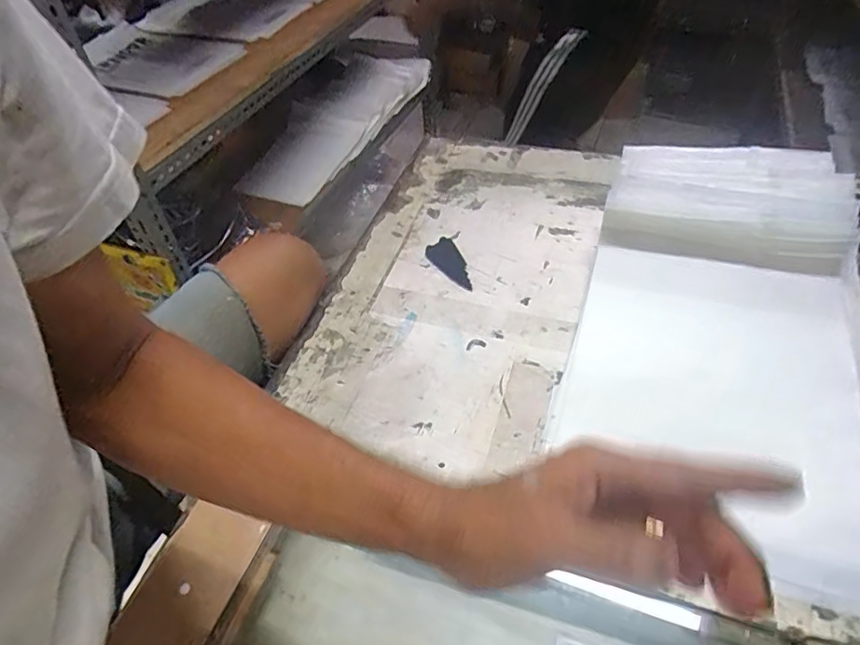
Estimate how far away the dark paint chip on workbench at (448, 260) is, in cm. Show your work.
Edge pixels: (439, 238), (472, 291)
Real size ~ 7.9 cm
Size in the image = sqrt((472 - 439)**2 + (291 - 238)**2) = 62 px
Focal length ~ 540 px
Depth = focal length * real size / size in the image = 540 * 7.9 / 62 = 68.8 cm
